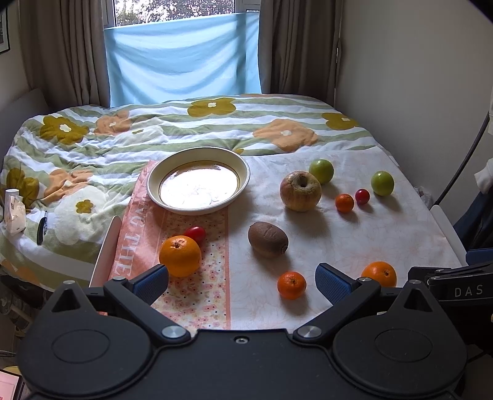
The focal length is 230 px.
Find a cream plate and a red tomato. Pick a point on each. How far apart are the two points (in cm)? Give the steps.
Cream plate: pixel (243, 181), depth: about 41.9 cm
Red tomato: pixel (195, 232), depth: about 34.5 cm
Offset across the image: about 11.5 cm
Depth offset = 41.9 - 34.5 = 7.4 cm
Total distance = sqrt(offset across the image^2 + depth offset^2) = sqrt(11.5^2 + 7.4^2) = 13.7 cm
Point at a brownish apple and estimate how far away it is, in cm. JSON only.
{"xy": [300, 191], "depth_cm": 36.6}
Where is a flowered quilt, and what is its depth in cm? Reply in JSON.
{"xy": [185, 129], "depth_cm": 101.0}
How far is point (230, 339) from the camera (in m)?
0.061
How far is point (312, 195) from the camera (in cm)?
36.8
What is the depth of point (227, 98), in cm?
122.7
